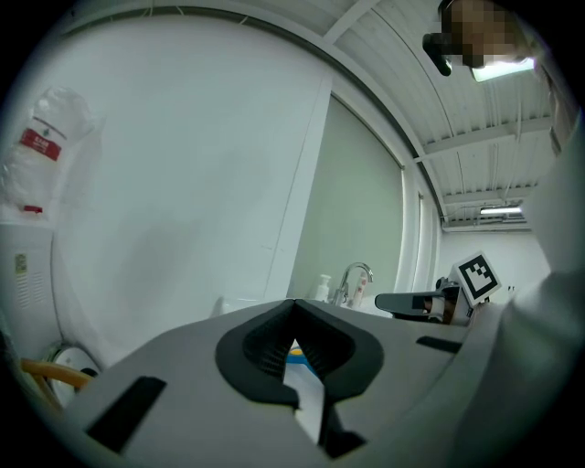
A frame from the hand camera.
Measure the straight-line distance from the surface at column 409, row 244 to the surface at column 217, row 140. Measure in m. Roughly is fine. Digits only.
1.90

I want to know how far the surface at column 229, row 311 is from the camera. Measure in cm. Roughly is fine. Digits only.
39

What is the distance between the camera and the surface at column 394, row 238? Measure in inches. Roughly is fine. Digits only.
49

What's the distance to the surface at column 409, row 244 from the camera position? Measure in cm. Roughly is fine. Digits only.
130

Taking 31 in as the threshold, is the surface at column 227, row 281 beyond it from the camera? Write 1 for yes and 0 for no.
0

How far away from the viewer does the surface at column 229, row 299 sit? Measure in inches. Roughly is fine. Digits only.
16

